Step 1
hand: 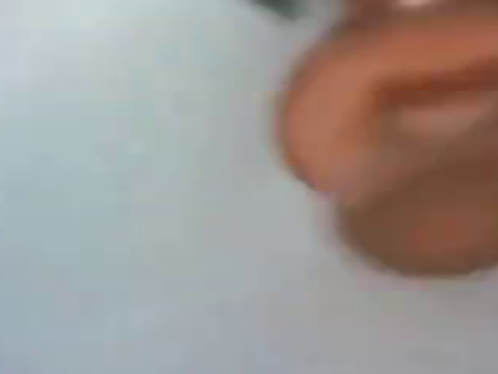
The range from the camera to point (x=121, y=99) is 11.1 cm.
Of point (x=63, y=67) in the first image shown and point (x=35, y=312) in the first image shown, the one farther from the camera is point (x=35, y=312) in the first image shown.
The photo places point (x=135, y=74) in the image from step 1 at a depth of 10.9 cm.
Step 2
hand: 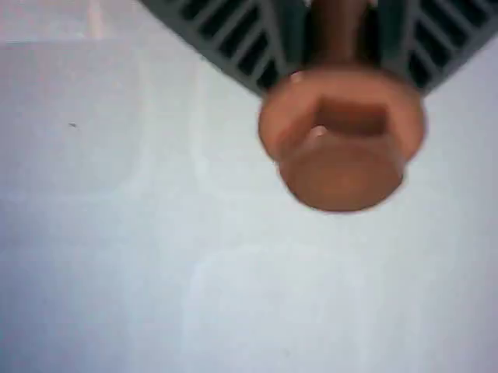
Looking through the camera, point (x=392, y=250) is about 25.3 cm away.
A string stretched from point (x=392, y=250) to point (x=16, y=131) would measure 26.9 cm.
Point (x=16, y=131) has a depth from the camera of 23.3 cm.
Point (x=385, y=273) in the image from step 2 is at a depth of 25.8 cm.
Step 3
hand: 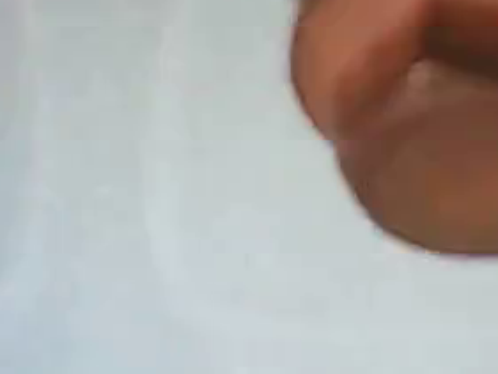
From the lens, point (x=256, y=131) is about 22.2 cm away.
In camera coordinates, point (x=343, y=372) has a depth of 25.0 cm.
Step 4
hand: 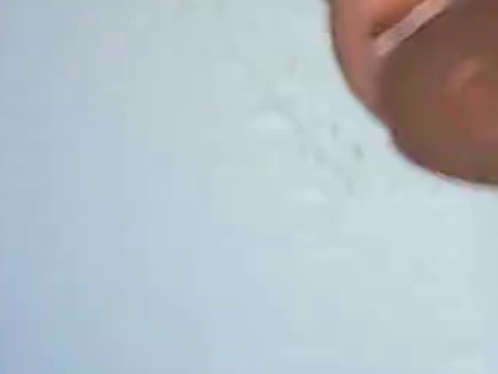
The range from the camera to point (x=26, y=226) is 24.9 cm.
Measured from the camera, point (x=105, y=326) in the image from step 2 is 27.6 cm away.
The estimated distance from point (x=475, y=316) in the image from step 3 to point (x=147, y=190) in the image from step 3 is 10.5 cm.
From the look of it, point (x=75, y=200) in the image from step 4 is 25.3 cm from the camera.
